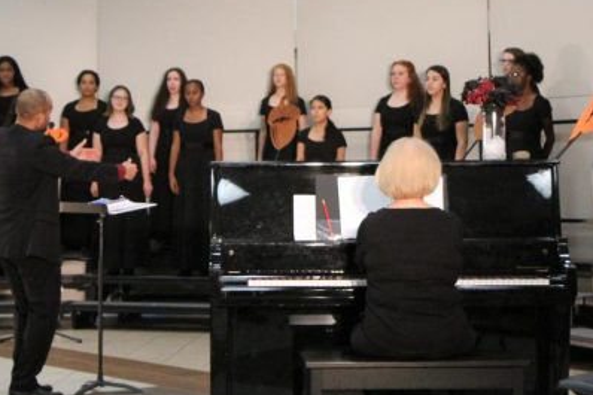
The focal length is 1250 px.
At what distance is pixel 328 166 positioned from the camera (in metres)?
5.09

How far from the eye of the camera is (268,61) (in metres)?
10.1

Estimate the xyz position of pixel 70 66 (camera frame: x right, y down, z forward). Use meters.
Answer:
(-1.89, -1.10, 10.38)

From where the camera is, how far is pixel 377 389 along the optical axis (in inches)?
176

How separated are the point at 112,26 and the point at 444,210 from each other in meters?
6.38

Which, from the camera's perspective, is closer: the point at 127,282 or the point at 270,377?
the point at 270,377

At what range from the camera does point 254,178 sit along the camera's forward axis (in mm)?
5069

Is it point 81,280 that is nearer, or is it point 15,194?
point 15,194

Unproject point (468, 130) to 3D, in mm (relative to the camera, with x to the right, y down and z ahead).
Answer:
(1241, -485, 9062)

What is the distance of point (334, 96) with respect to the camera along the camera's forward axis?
9.94 metres

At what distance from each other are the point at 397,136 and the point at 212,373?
14.2 ft

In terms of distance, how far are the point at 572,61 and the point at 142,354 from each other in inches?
140

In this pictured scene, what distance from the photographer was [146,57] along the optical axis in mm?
10298

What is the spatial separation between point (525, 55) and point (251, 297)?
433cm

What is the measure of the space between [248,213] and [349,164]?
0.46 metres

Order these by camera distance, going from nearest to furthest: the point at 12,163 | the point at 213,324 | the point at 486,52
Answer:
1. the point at 213,324
2. the point at 12,163
3. the point at 486,52

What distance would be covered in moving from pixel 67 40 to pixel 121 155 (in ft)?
4.64

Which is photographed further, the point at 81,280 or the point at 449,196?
the point at 81,280

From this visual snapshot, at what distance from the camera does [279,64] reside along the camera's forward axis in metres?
9.58

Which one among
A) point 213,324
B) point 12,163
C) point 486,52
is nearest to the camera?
point 213,324

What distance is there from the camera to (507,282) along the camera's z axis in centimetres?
484

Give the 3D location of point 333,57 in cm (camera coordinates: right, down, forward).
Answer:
(29, -111, 992)

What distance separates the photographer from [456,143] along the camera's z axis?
871 centimetres
